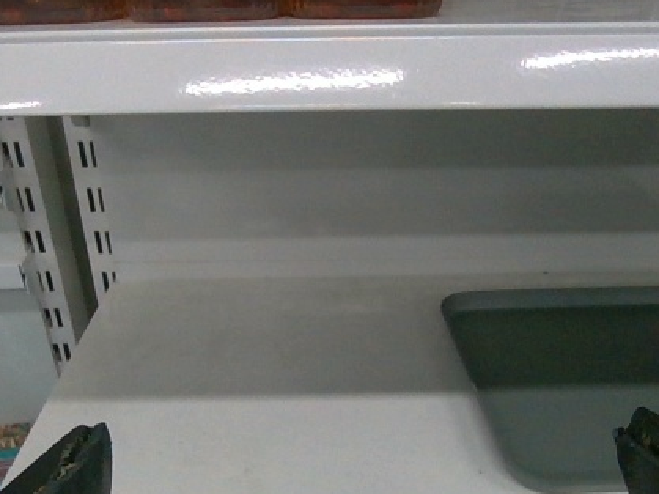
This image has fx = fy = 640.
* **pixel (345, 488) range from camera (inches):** 16.4
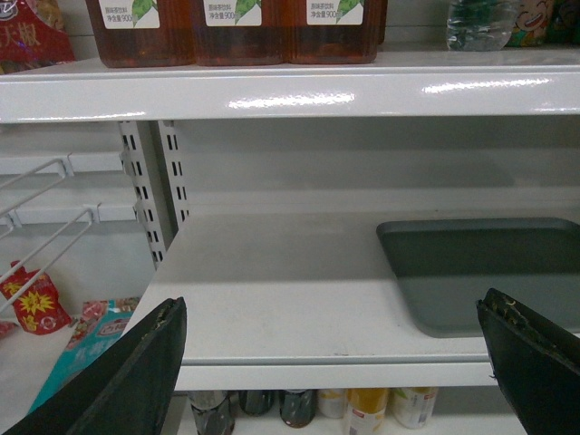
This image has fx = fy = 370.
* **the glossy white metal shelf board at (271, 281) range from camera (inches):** 20.5
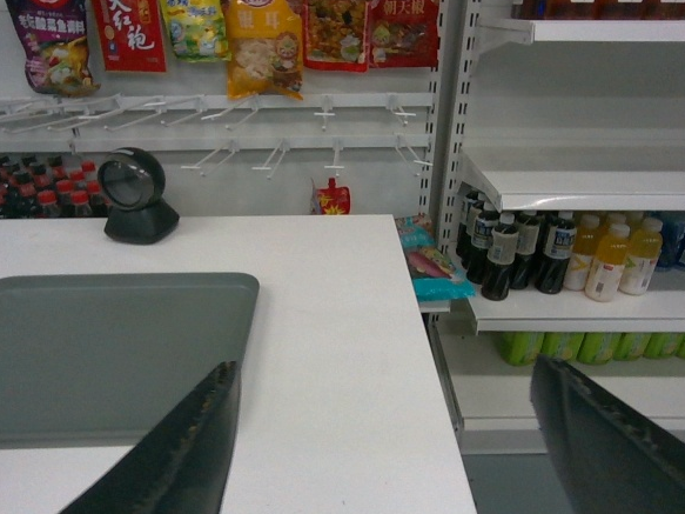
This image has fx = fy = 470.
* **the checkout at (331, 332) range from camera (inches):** 20.6
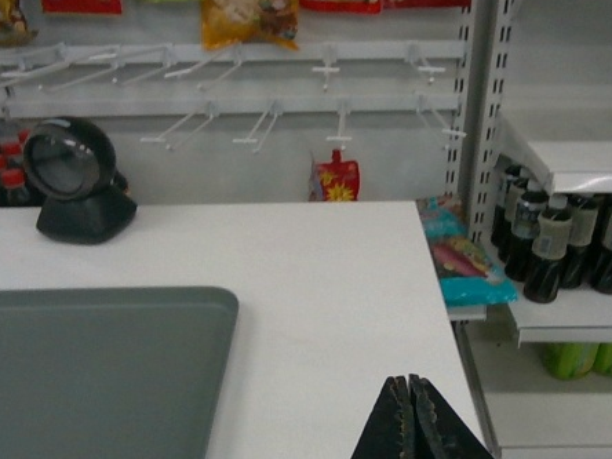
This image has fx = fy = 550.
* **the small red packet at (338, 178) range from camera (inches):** 43.8
